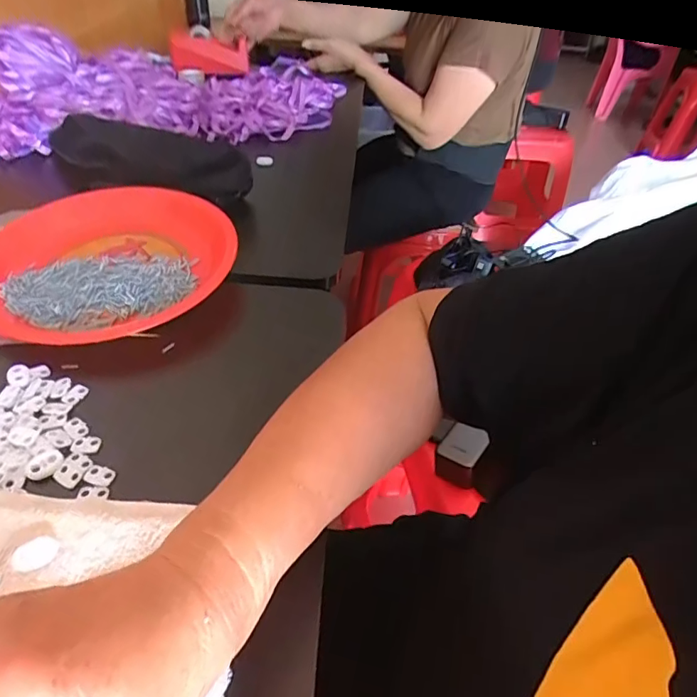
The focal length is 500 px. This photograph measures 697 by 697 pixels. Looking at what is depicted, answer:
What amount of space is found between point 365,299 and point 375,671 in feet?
3.46

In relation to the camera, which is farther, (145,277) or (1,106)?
(1,106)

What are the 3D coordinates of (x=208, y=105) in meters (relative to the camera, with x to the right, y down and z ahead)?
(-0.219, -0.378, 0.781)

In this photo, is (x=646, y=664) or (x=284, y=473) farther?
(x=284, y=473)

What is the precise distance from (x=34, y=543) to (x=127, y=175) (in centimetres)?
47.9

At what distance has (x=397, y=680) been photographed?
40.2 centimetres

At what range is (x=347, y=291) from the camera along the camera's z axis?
133.3cm

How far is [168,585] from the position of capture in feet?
0.60

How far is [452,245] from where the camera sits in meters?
0.97

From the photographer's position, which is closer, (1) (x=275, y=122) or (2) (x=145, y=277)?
(2) (x=145, y=277)

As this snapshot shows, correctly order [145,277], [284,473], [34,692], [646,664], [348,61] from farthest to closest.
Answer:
[348,61]
[145,277]
[284,473]
[646,664]
[34,692]

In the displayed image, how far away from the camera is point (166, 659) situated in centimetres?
16.3

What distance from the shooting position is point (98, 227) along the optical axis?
20.32 inches

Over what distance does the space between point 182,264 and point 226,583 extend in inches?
14.18

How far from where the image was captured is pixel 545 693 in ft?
0.68

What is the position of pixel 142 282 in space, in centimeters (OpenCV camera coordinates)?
(-18.9, -6.1, 46.1)

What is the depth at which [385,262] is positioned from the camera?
50.02 inches

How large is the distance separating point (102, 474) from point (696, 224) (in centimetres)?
37.1

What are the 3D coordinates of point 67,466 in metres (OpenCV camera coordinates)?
(-0.184, 0.077, 0.328)

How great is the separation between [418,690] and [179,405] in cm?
32.6

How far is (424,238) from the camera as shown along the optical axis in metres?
1.24

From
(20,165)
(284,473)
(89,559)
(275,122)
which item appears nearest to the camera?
(284,473)

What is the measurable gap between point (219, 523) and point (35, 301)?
332mm
